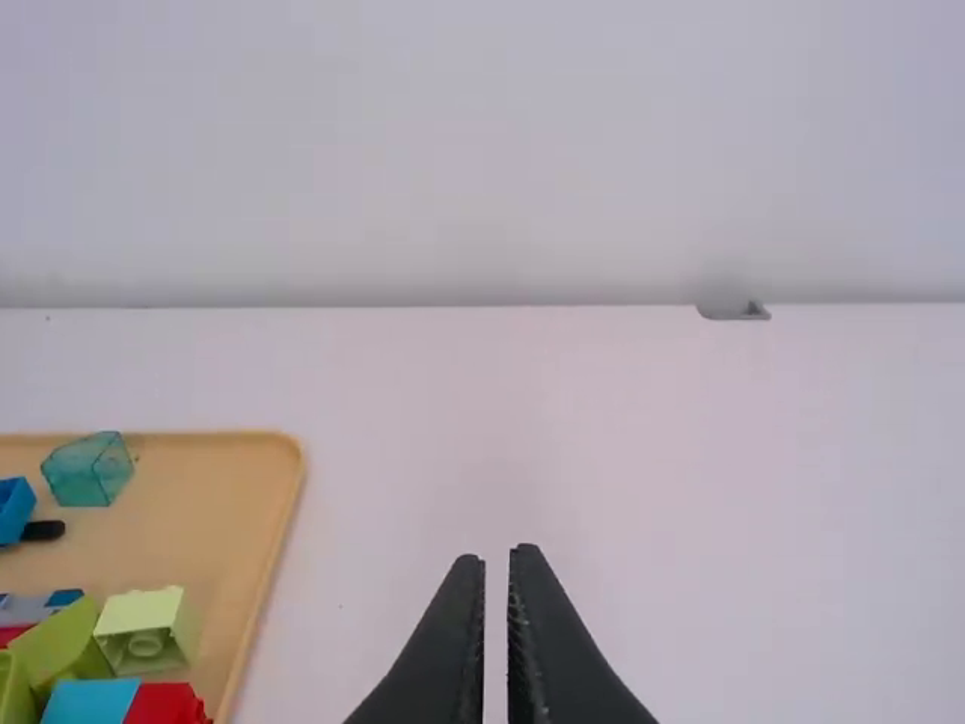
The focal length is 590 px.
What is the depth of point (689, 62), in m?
0.482
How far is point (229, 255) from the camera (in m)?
0.550
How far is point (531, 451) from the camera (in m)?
0.393
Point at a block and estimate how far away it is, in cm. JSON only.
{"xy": [88, 471], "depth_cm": 33.5}
